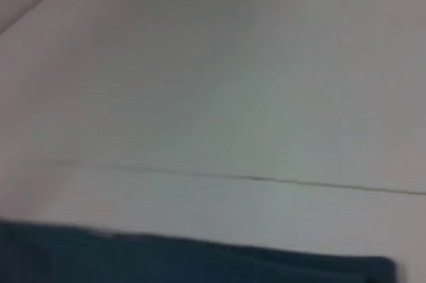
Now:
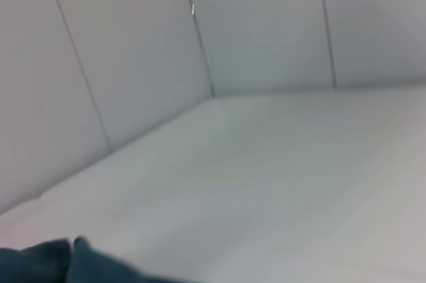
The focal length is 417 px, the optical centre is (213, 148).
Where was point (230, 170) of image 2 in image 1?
[89, 90]
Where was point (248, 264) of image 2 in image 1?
[113, 199]
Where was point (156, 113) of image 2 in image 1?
out of view
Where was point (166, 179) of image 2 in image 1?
[18, 108]
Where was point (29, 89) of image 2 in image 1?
out of view
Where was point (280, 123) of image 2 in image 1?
[140, 25]
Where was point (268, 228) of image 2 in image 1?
[131, 155]
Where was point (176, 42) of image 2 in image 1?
out of view
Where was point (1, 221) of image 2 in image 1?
out of view
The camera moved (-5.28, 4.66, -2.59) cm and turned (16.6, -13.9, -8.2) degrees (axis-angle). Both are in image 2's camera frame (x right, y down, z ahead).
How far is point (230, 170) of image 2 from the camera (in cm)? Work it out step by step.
Match in image 1: (89, 90)
Lens distortion: small
With the camera's turn undone = (89, 90) rotated by (-16.6, 13.9, 8.2) degrees = (195, 202)
Parallax in x = 195 - 230 = -35 px
Pixels from centre = 195 - 213 = -18 px
Depth = (focal length * move right - pixels from centre * move ahead) / parallax = (417 * (-5.28) - (-18) * (-2.59)) / (-35) = (-2201.76 - 46.62) / (-35) = -2248.38 / (-35) = 64.2 cm
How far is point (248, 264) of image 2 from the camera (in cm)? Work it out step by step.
Match in image 1: (113, 199)
Lens distortion: small
With the camera's turn undone = (113, 199) rotated by (-16.6, 13.9, 8.2) degrees = (197, 318)
Parallax in y = 318 - 264 = 54 px
Pixels from centre = 318 - 148 = 170 px
Depth = (focal length * move down - pixels from centre * move ahead) / parallax = (417 * 4.66 - 170 * (-2.59)) / 54 = (1943.22 - (-440.3)) / 54 = 2383.52 / 54 = 44.1 cm
